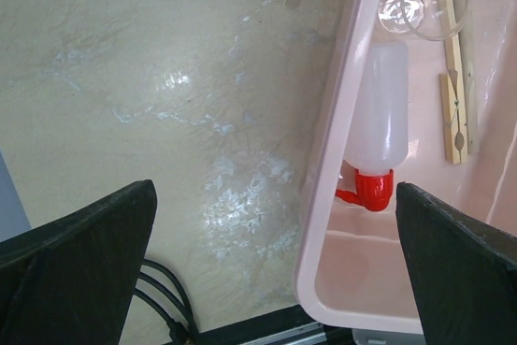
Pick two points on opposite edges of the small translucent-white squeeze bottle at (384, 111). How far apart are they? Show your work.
True size ≈ 14.8 cm
Endpoints: (363, 205), (401, 42)
Size in the image = √((401 − 363)² + (205 − 42)²) = 167 px
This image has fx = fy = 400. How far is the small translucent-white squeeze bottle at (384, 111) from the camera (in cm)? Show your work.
Distance from the camera = focal length × true size / size in the image = 400 × 14.8 / 167 = 35.4 cm
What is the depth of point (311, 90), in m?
0.374
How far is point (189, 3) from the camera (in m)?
0.345
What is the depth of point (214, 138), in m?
0.370
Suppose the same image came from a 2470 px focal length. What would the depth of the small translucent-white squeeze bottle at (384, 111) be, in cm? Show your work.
Distance from the camera = focal length × true size / size in the image = 2470 × 14.8 / 167 = 218.9 cm
